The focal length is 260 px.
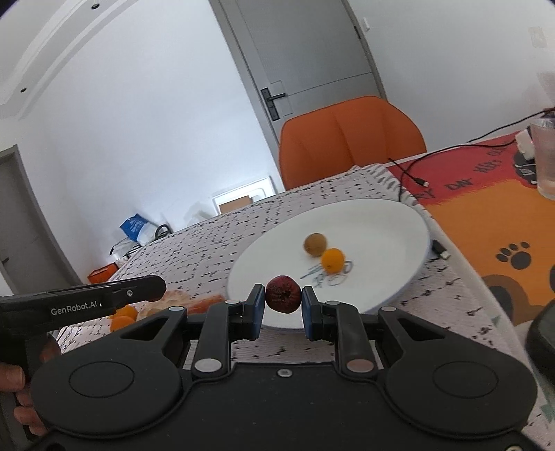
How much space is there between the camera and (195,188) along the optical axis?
188.0 cm

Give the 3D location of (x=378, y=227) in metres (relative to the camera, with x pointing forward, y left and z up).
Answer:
(0.281, -0.105, 0.003)

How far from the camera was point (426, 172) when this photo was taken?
424 mm

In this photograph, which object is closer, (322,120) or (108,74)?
(322,120)

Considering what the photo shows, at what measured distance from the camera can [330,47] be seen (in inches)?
55.30

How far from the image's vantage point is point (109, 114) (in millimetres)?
1599

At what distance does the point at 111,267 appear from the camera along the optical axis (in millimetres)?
2053

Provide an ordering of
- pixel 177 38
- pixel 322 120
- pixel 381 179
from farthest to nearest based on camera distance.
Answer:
pixel 177 38 → pixel 322 120 → pixel 381 179

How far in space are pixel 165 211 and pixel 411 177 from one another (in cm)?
197.5

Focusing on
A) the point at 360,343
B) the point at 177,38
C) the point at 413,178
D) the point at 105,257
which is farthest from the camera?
the point at 105,257

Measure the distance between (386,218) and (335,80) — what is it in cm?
159.1

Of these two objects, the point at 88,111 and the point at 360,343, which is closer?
the point at 360,343

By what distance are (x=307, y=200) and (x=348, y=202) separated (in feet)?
0.547

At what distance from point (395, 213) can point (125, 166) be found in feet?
7.096

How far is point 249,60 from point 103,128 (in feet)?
4.336

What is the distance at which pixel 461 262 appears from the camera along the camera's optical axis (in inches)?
7.64

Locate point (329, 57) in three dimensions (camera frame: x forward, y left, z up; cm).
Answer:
(143.7, -29.0, 114.7)

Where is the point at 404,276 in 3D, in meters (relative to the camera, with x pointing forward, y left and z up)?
(0.180, -0.091, -0.036)

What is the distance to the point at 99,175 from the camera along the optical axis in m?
1.818

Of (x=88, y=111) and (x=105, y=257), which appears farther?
(x=105, y=257)

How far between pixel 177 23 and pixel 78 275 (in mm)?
2775

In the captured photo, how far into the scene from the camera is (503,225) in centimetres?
22.0

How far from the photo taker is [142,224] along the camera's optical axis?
1905 millimetres
